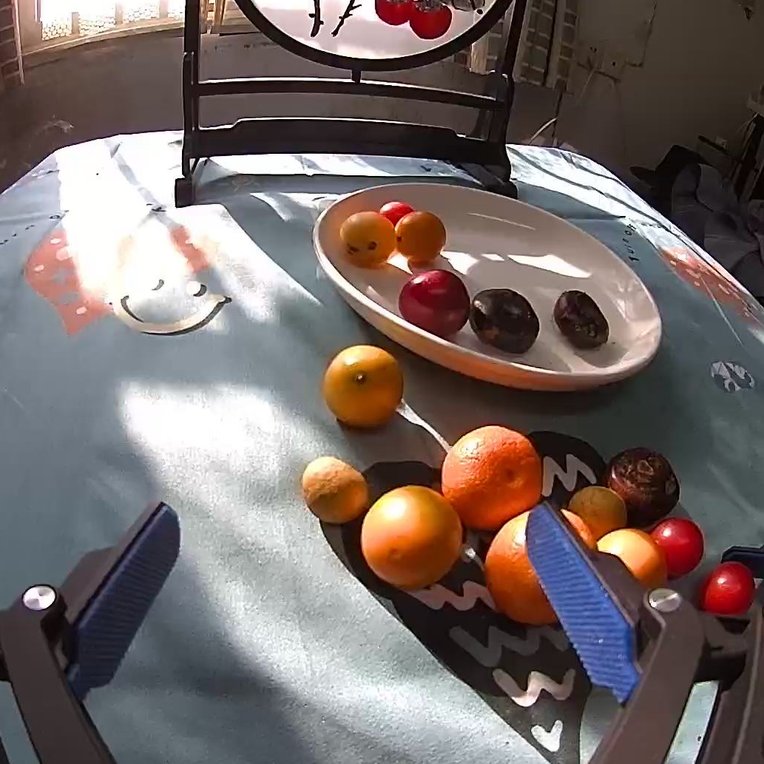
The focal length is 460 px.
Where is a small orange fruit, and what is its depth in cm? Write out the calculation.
Location: (364, 380)
Edges: (362, 345), (362, 427)
Size in pixels = 427 - 345 = 82 px
Real size ≈ 3.7 cm
Distance from the camera = focal length × real size / size in pixels = 460 × 3.7 / 82 = 20.8 cm
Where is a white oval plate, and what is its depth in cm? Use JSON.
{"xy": [504, 243], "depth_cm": 37.2}
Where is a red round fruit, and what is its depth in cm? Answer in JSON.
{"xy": [681, 541], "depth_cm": 15.9}
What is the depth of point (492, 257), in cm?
35.1
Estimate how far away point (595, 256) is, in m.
0.346
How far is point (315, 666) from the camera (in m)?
0.138
